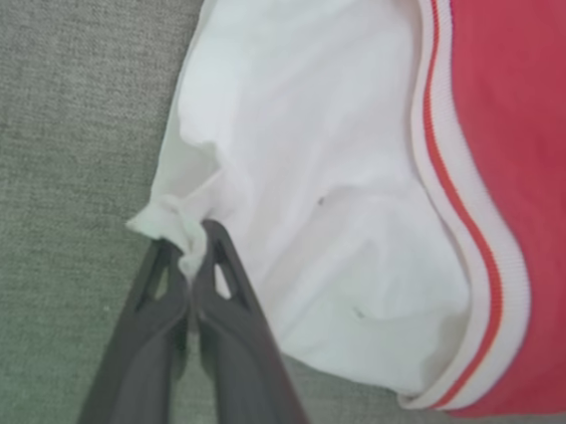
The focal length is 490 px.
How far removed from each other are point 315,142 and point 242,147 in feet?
0.07

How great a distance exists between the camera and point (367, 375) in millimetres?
148

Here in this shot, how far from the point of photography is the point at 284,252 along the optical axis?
131 mm

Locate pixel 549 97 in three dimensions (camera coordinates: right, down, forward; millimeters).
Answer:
(81, -36, 162)

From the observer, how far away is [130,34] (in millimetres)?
132

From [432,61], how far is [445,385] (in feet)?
0.30

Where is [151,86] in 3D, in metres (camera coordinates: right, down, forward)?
(-0.037, -0.036, 0.134)

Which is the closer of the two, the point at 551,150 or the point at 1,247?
the point at 1,247

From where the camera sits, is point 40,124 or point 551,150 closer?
point 40,124

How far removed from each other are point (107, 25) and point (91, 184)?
46 mm

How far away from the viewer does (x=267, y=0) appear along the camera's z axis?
0.13 m

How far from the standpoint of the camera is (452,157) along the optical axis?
148 mm

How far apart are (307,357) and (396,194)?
0.05 m

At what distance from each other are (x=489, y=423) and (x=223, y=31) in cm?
14.9

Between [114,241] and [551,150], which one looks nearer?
[114,241]

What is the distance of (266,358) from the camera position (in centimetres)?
7.2

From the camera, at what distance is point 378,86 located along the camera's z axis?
142 millimetres

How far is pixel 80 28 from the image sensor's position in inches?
4.95

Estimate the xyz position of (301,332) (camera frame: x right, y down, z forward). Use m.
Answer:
(0.004, 0.031, 0.134)

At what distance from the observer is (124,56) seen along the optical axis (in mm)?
131

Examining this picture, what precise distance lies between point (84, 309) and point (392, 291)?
8.1cm
